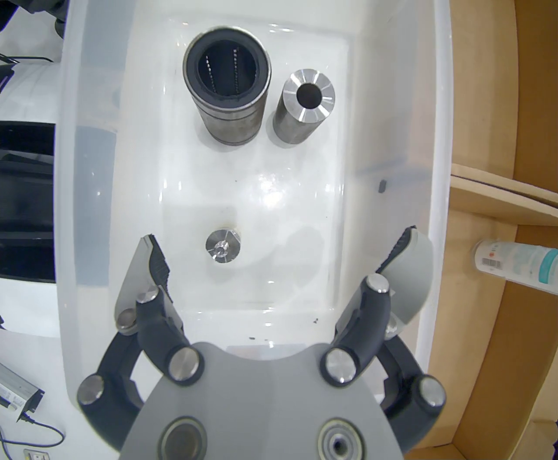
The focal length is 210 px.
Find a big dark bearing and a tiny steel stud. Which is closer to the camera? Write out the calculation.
Big dark bearing: at (226, 99), depth ~ 12.1 cm
Tiny steel stud: at (222, 246), depth ~ 15.4 cm
Depths: 12.1 < 15.4
Answer: big dark bearing
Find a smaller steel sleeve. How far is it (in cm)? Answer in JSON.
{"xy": [302, 107], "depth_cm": 14.3}
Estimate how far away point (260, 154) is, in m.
0.194
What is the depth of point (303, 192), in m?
0.201
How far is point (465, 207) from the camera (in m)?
0.193
